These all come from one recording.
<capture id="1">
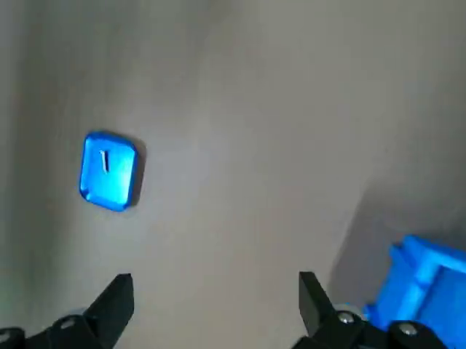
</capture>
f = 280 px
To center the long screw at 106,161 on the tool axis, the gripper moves 7.1 inches to the left and 1.8 inches up.
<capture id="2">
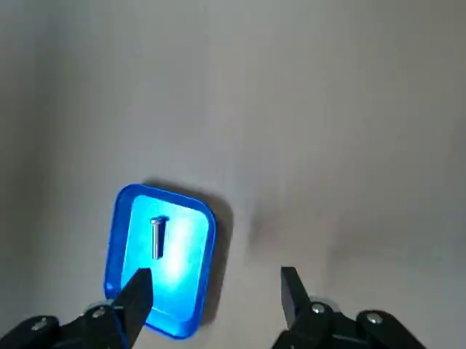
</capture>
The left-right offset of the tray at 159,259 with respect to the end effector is 2.0 inches to the left.
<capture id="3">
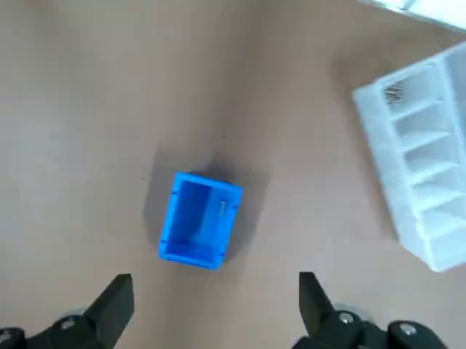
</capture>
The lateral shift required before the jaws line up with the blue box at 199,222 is 2.4 inches to the left.
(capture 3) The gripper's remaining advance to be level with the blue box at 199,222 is 15.4 inches.
